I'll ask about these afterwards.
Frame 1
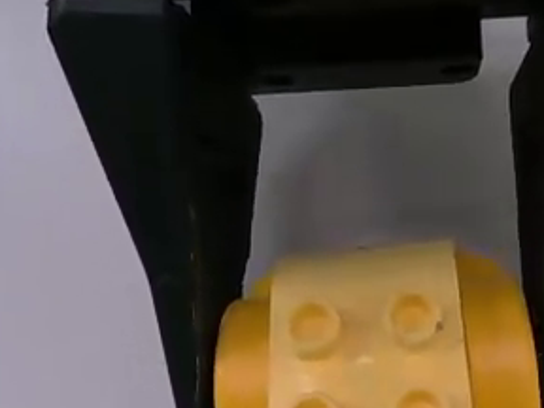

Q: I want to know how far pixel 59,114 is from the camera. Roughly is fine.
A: 8 in.
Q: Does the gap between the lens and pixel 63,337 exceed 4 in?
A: Yes.
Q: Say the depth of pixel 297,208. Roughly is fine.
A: 7 in.
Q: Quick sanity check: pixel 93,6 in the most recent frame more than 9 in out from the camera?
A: No.
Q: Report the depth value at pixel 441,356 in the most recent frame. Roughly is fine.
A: 5 in.
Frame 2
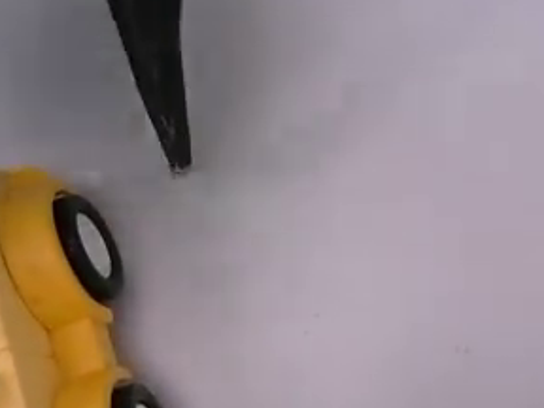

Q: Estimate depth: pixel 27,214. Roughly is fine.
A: 7 in.
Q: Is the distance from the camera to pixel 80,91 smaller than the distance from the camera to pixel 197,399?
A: No.
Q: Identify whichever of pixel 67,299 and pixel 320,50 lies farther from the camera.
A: Pixel 320,50.
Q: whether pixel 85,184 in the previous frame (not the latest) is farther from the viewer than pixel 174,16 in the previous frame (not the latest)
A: Yes.
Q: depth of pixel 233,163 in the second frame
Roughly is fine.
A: 8 in.
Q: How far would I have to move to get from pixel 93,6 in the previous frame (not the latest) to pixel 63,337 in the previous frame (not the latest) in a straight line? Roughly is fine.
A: 3 in.
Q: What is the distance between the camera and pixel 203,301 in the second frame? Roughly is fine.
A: 7 in.
